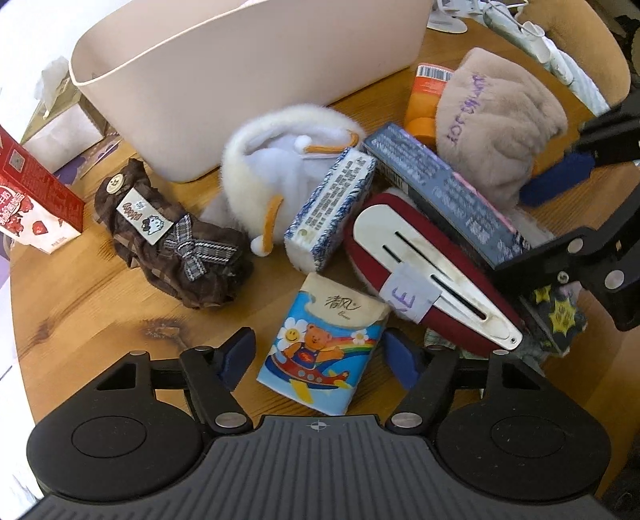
> How far away from the viewer does the point at (107, 362) sit? Measure in inches. Leave out the unit.
6.7
> What's the range from the camera to the point at (530, 121)? Measure in inches. Leave out the unit.
4.8
> is the point at (310, 169) nearer to camera compared to the point at (523, 313)
Write 1 for yes and 0 for no.
0
> Depth to the point at (214, 71), please. Measure in inches. Leave out the unit.
5.2
> how far apart the point at (107, 362) and the point at (121, 290)
Measure in inches. Leave out the unit.
2.2
> Compute the depth of the point at (121, 290) in camera coordinates. Measure in inches. Leave out the unit.
7.5
